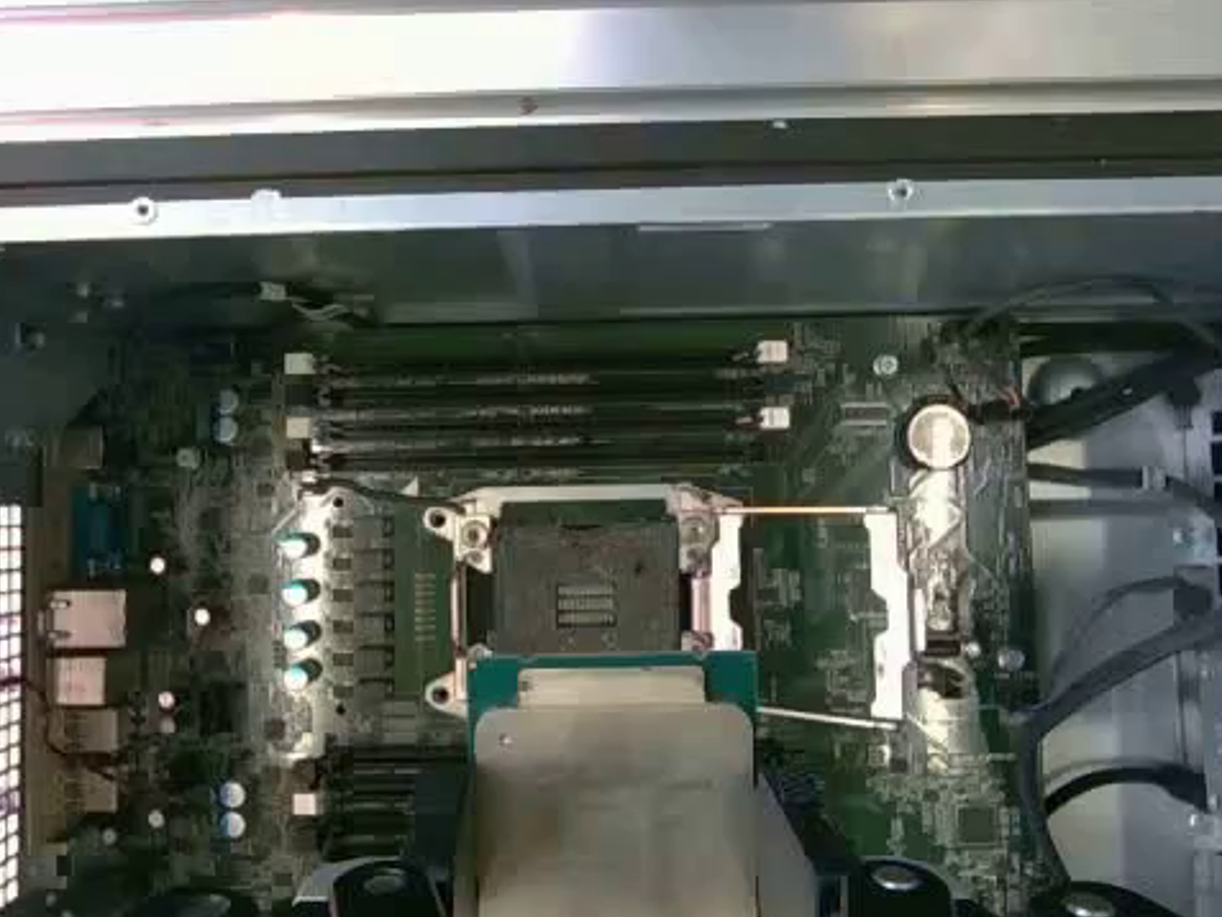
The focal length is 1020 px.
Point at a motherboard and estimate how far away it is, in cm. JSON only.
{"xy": [334, 508], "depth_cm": 32.8}
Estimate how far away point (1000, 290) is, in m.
0.294
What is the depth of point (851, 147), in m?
0.183
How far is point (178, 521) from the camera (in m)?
0.329
